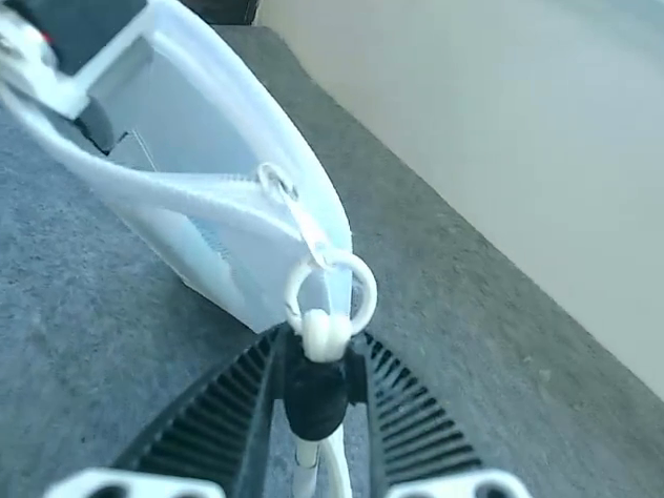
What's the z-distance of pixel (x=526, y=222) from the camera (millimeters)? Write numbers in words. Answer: four hundred forty-six millimetres
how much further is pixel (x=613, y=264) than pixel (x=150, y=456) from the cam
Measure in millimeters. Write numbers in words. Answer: three hundred twenty-one millimetres
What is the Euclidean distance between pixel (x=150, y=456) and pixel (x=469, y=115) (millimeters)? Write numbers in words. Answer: four hundred forty-eight millimetres
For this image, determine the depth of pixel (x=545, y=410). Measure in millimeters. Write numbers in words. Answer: three hundred forty-six millimetres
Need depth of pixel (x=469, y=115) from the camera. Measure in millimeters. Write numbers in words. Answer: four hundred sixty-one millimetres
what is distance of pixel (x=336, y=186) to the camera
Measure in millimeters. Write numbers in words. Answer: four hundred fifty-six millimetres
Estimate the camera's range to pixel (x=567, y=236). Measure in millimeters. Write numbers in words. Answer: four hundred twenty-one millimetres
